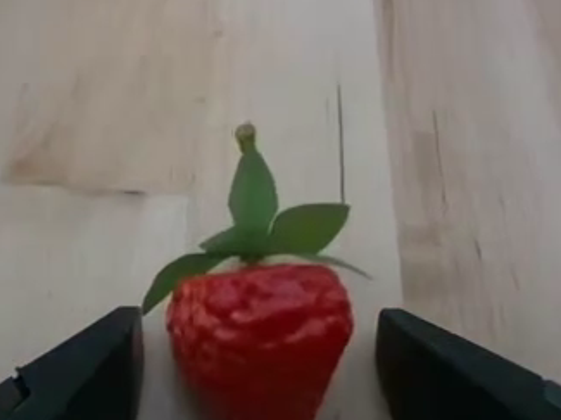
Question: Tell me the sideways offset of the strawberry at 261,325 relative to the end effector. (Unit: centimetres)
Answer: 0.2 centimeters to the left.

